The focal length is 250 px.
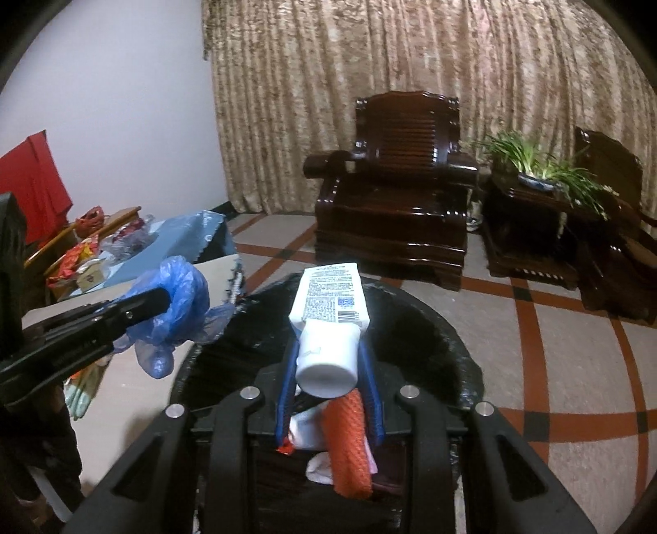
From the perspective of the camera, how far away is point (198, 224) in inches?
37.55

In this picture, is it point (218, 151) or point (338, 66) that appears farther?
point (218, 151)

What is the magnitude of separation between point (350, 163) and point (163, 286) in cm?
160.2

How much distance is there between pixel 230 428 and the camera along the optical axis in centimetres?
6.1

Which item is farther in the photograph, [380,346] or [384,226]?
[384,226]

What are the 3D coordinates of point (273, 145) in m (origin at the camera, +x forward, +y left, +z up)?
(2.024, 0.499, 1.220)

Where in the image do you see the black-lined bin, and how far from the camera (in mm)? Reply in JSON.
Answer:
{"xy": [460, 361], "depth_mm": 221}

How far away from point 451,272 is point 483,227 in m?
0.661

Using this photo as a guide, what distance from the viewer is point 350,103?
154.5cm

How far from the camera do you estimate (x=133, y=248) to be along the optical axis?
2.344 ft

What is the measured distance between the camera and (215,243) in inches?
40.92

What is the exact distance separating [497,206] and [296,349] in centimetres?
146.0

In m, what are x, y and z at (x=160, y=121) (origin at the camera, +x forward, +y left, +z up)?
(1.530, 1.479, 1.397)

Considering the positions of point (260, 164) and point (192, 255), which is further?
point (260, 164)

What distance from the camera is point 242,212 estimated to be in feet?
8.457

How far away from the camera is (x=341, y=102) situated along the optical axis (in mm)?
1582

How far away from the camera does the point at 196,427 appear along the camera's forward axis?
0.064 meters

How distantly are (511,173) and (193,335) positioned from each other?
5.317ft
